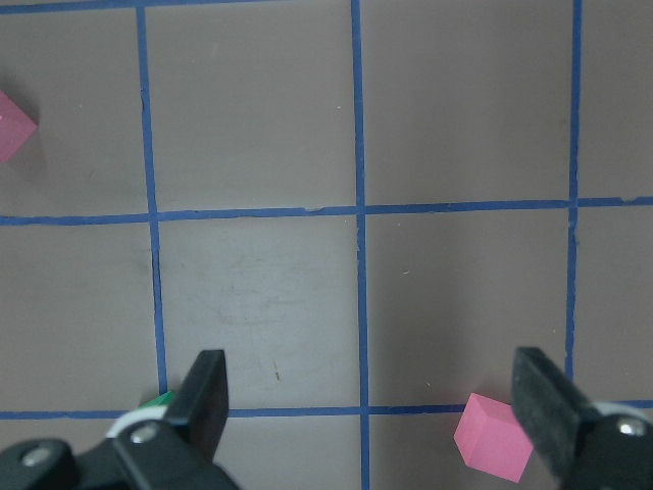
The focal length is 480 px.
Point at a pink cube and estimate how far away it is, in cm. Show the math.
Location: (495, 446)
Edge pixels: (483, 471), (506, 404)
Size in the image = √((506 - 483)² + (471 - 404)²) = 71 px
True size ≈ 7.9 cm
Depth = focal length · true size / size in the image = 480 · 7.9 / 71 = 53.4 cm
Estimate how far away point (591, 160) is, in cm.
53.0
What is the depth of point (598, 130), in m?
0.527
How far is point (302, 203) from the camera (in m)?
0.541
